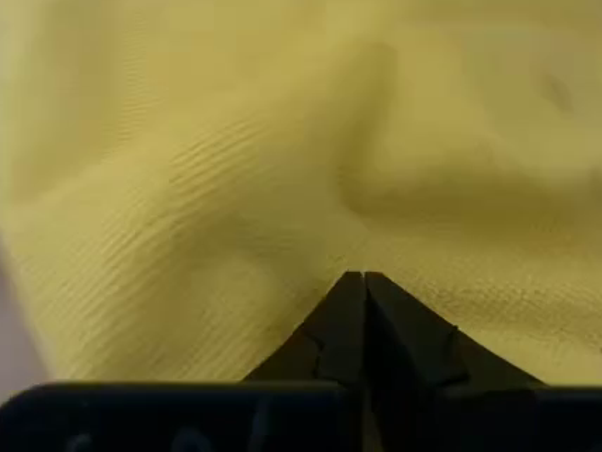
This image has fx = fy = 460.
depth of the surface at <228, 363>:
0.106 metres
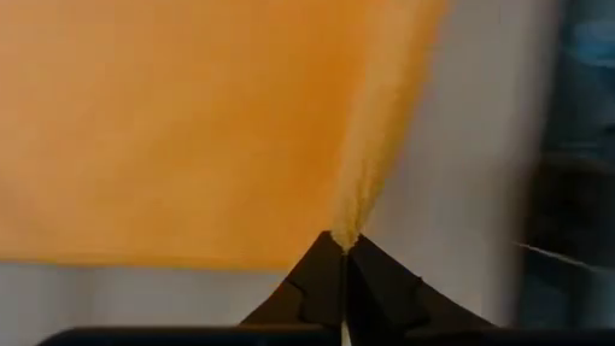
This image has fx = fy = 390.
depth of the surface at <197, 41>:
0.182 metres
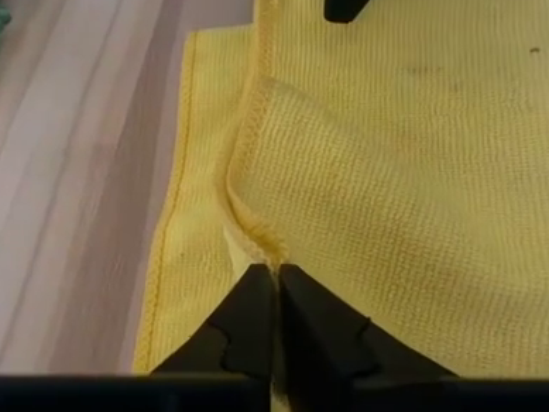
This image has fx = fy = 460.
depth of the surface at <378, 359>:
0.064 metres
